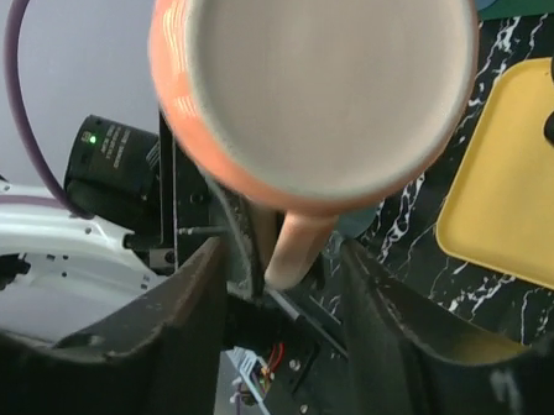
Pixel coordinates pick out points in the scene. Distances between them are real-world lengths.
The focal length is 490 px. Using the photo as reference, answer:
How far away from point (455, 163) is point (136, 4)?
0.565 m

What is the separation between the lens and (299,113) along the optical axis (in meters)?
0.104

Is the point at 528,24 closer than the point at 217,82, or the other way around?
the point at 217,82

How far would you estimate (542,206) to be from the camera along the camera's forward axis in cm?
42.6

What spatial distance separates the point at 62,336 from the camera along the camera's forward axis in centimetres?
86.7

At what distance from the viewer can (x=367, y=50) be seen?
101mm

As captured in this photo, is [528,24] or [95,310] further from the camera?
[95,310]

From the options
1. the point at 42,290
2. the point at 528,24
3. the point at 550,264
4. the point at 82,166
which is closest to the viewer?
the point at 82,166

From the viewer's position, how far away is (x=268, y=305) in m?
0.695

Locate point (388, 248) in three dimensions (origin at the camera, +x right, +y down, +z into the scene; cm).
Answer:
(13.3, 4.8, 57.2)

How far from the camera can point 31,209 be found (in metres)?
0.419

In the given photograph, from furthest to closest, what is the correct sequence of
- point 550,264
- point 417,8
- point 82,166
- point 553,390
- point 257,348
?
point 257,348 → point 550,264 → point 82,166 → point 417,8 → point 553,390

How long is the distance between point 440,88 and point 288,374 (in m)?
0.576

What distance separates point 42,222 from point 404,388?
0.406 meters

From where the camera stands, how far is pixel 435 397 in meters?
0.050

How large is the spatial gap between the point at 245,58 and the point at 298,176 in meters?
0.028

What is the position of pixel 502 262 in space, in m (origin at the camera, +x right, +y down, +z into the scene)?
(0.206, 0.050, 0.438)

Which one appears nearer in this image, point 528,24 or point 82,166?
point 82,166

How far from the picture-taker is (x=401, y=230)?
0.566 metres

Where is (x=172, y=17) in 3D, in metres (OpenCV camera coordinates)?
(-0.023, -0.041, 0.104)

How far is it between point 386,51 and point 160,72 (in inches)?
2.02

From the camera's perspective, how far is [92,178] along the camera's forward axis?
0.987 ft

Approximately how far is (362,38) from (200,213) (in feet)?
0.456
